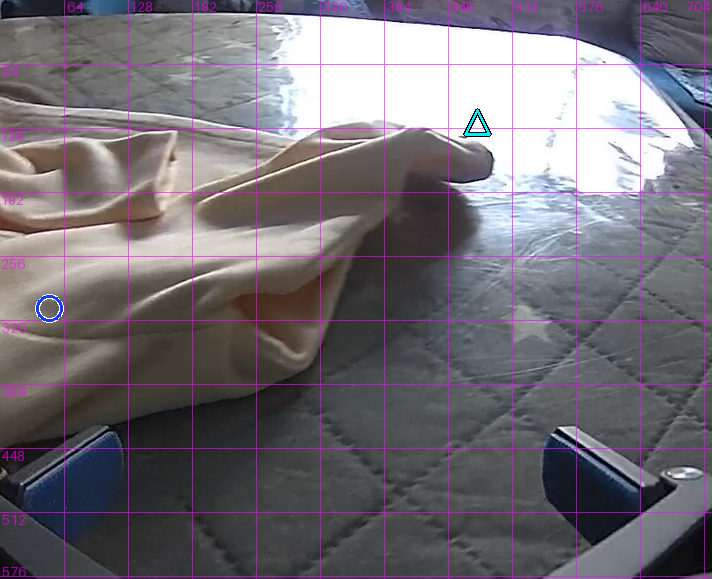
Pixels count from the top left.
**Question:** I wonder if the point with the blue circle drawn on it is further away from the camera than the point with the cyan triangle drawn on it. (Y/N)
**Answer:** N

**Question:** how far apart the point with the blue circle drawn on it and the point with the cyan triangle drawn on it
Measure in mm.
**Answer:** 313 mm

